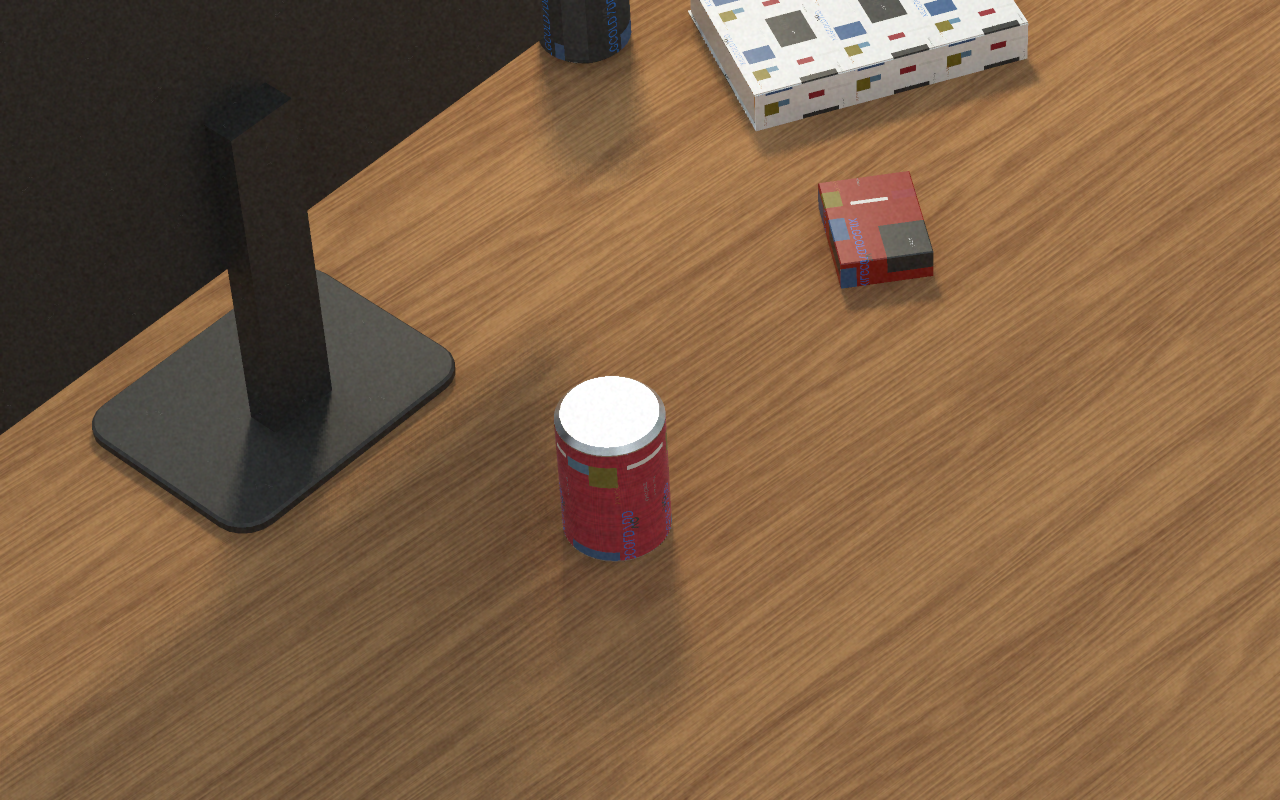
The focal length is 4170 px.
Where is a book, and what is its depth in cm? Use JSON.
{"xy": [850, 49], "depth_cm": 311.1}
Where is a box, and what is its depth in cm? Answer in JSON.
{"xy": [875, 229], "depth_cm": 298.6}
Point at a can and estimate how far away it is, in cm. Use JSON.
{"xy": [613, 468], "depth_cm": 273.3}
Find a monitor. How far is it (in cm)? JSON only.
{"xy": [206, 186], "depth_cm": 274.4}
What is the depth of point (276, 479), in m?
2.857
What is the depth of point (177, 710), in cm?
272.6
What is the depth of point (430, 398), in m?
2.914
